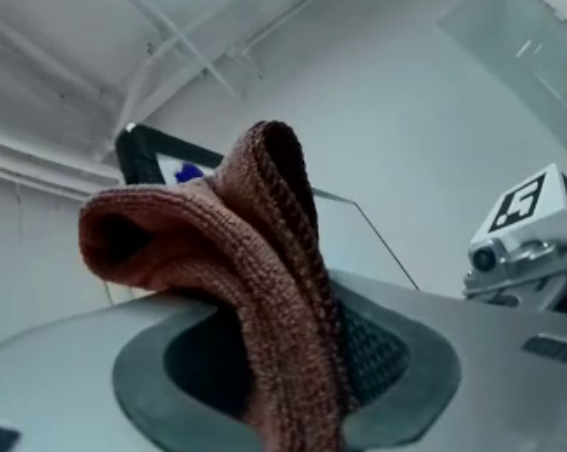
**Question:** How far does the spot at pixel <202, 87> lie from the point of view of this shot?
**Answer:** 206.3 centimeters.

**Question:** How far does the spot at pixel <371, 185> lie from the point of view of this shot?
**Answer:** 162.1 centimeters.

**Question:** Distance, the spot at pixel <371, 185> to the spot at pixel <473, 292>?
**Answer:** 151.8 centimeters.

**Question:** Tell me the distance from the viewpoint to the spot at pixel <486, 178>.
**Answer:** 137.8 centimeters.

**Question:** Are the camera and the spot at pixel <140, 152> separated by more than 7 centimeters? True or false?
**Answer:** True.

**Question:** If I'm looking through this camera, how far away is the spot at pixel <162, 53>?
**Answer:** 158.0 centimeters.

